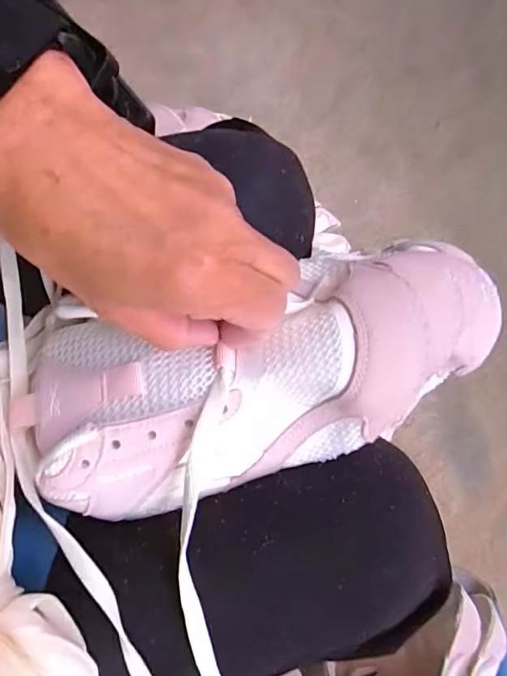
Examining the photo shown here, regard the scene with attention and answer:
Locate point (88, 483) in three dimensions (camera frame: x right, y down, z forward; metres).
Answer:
(-0.076, 0.067, 0.211)

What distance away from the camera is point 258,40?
804 millimetres

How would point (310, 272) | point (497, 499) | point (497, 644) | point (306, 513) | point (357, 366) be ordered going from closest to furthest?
point (357, 366) → point (306, 513) → point (310, 272) → point (497, 644) → point (497, 499)

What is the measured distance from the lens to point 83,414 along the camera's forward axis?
21.3 cm

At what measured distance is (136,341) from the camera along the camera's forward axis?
217mm

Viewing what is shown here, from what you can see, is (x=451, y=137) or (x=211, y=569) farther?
(x=451, y=137)

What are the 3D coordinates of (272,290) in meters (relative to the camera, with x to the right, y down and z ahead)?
(0.007, -0.018, 0.179)

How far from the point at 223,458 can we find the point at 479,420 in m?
0.641

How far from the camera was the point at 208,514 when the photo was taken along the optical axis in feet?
0.725

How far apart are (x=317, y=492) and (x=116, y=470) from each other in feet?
0.309

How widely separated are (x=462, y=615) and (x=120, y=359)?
0.404 meters

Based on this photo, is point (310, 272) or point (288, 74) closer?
point (310, 272)

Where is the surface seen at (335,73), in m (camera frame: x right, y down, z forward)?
(0.143, -0.462, 0.810)

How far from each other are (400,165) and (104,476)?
0.768m

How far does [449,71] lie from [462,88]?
3.9 centimetres

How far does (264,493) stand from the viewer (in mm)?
224

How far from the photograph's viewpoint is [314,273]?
23.8 cm

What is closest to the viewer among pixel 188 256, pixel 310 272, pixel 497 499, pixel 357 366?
pixel 188 256

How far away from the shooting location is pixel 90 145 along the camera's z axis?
149mm

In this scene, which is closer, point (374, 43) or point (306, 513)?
point (306, 513)

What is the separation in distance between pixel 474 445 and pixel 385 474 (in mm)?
562

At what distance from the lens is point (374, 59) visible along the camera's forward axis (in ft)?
2.719

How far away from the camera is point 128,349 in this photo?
21.8 centimetres
